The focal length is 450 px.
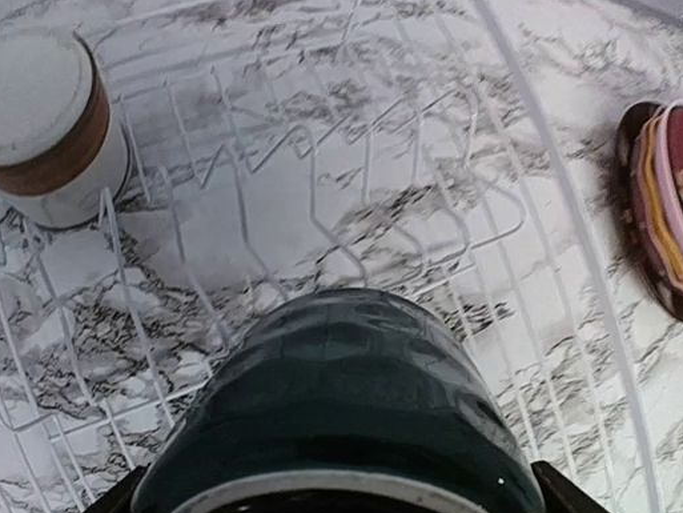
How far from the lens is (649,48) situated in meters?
0.42

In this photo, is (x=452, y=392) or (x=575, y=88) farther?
(x=575, y=88)

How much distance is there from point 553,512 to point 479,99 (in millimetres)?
316

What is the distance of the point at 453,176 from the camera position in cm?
30.9

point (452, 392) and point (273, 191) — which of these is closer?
point (452, 392)

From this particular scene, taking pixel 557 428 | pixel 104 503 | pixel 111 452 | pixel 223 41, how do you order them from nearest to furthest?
pixel 104 503
pixel 111 452
pixel 223 41
pixel 557 428

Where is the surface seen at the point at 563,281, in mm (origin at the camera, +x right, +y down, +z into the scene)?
(175, 19, 324)

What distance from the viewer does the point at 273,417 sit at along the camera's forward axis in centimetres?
6.6

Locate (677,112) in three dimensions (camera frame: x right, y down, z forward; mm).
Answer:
(309, -133, 321)

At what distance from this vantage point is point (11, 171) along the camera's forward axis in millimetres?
138

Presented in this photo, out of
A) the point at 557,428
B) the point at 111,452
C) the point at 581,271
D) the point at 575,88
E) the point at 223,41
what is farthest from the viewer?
the point at 575,88

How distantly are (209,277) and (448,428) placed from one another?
0.21m

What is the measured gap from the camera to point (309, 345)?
3.53 inches

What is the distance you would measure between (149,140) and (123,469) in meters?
0.20

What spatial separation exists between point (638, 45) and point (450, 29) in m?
0.29

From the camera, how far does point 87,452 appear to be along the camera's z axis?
219 millimetres

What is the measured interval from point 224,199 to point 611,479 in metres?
0.39

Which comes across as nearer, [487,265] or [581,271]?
[487,265]

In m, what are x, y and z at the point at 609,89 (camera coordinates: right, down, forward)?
(0.272, -0.170, 0.381)

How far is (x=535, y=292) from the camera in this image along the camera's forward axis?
314 millimetres

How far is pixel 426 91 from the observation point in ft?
1.03

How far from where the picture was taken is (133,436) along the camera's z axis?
0.23m

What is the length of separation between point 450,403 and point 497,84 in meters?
0.33
